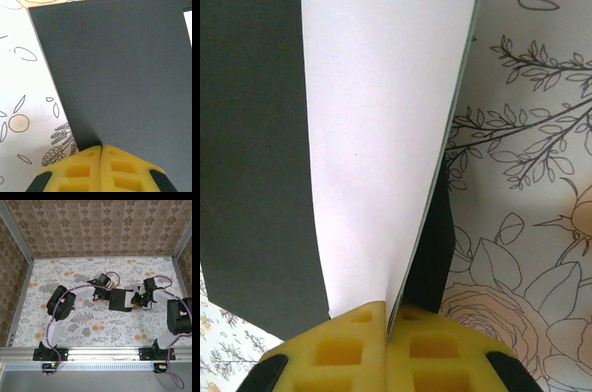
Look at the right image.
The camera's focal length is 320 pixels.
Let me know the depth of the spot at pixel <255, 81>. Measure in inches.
Roughly 4.8 inches.

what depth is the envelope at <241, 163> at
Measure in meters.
Roughly 0.139 meters.

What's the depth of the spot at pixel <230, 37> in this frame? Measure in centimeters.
The camera is 12.1 centimeters from the spot at pixel <230, 37>.

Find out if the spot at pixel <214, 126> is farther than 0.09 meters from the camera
Yes.

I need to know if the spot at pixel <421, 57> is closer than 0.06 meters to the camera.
No.

